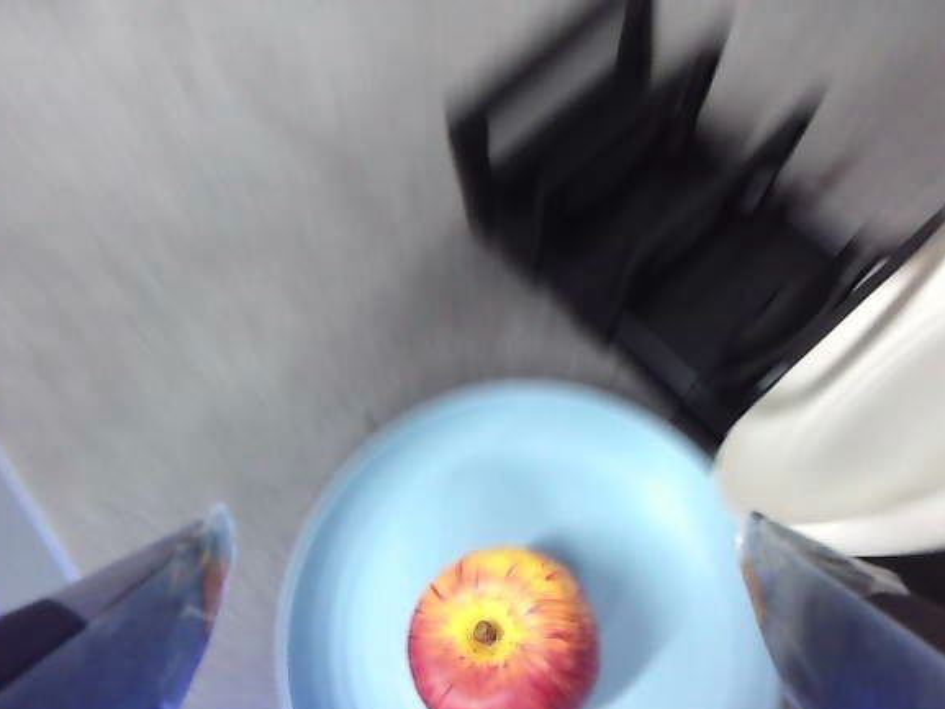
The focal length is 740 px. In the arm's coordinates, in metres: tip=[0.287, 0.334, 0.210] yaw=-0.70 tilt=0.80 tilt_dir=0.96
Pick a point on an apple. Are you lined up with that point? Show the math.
Apple: at (500, 639)
Where the gripper would land if lowered vertically: (518, 619)
Offset right in the picture: about -0.005 m
Offset up in the picture: about -0.006 m
Picture right, in the arm's axes = (cos(yaw), sin(yaw)) = (cos(-0.70), sin(-0.70)) = (0.765, -0.644)
Picture up, in the arm's axes = (-sin(yaw), cos(yaw)) = (0.644, 0.765)
Move = offset right * picture right + offset up * picture up = -0.005 * (0.765, -0.644) + (-0.006) * (0.644, 0.765) = (-0.008, -0.001) m
New position = tip + move = (0.287, 0.334) + (-0.008, -0.001) = (0.279, 0.333) m
Distance to move = sqrt((-0.008)^2 + (-0.001)^2) = 0.008 m
Lined up (within 0.02 m)? 0.008 < 0.02, so yes
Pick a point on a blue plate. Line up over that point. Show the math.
Blue plate: at (379, 539)
Where the gripper would land if lowered vertically: (518, 619)
Offset right in the picture: about -0.063 m
Offset up in the picture: about 0.041 m
Picture right, in the arm's axes = (cos(yaw), sin(yaw)) = (cos(-0.70), sin(-0.70)) = (0.765, -0.644)
Picture up, in the arm's axes = (-sin(yaw), cos(yaw)) = (0.644, 0.765)
Move = offset right * picture right + offset up * picture up = -0.063 * (0.765, -0.644) + 0.041 * (0.644, 0.765) = (-0.022, 0.072) m
New position = tip + move = (0.287, 0.334) + (-0.022, 0.072) = (0.265, 0.406) m
Distance to move = sqrt((-0.022)^2 + 0.072^2) = 0.075 m
Lined up already (within 0.02 m)? 0.075 >= 0.02, so no
